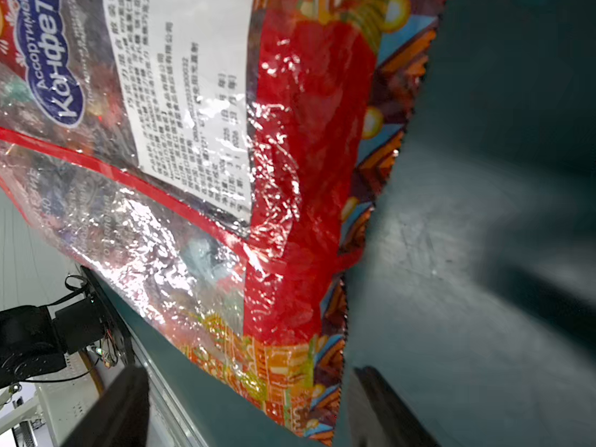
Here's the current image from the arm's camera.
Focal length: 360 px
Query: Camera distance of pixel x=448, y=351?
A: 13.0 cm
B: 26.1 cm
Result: A: 13.0 cm
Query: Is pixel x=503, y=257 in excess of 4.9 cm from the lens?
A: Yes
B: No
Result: A: Yes
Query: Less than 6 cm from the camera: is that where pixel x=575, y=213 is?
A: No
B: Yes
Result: A: No
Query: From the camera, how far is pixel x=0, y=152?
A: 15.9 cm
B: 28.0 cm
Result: A: 15.9 cm
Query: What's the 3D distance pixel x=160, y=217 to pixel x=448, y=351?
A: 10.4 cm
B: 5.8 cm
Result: A: 10.4 cm
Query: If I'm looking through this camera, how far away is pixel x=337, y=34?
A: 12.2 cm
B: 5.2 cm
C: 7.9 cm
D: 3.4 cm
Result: C: 7.9 cm
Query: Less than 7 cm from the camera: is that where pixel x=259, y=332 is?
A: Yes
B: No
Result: B: No
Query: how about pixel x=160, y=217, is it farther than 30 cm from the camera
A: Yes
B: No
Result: B: No
